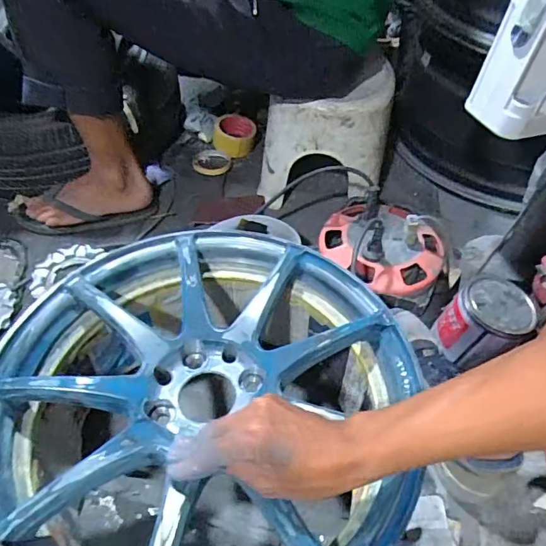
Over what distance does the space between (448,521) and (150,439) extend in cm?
39.0

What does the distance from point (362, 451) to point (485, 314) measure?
1.204ft

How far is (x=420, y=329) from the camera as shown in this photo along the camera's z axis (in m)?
0.68

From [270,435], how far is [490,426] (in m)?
0.16

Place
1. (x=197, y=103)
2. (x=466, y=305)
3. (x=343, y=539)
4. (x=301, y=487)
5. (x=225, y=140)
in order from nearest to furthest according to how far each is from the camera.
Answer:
(x=301, y=487)
(x=343, y=539)
(x=466, y=305)
(x=225, y=140)
(x=197, y=103)

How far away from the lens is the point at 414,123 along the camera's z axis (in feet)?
3.34

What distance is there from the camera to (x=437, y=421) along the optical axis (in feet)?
1.11

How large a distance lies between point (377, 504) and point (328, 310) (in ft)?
0.76

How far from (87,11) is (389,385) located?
2.178ft

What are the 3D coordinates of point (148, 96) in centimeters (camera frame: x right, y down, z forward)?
(-24.4, -34.5, 89.7)

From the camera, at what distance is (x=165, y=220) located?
87.4cm

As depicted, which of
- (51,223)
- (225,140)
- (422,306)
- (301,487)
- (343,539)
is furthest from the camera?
(225,140)

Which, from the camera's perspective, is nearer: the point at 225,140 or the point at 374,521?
the point at 374,521

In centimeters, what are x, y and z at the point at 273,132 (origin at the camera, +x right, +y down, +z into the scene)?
(0.2, -24.3, 79.4)

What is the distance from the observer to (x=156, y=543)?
0.37 m

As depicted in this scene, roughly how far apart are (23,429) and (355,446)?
337 millimetres

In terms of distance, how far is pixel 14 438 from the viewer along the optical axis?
44.7 centimetres

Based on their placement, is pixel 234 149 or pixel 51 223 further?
pixel 234 149

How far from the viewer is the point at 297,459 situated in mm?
351

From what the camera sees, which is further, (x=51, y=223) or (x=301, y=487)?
(x=51, y=223)

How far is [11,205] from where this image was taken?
0.84 meters

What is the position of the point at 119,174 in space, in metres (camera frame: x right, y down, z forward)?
(-0.274, -0.175, 0.817)

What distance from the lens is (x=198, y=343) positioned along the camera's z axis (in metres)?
0.51
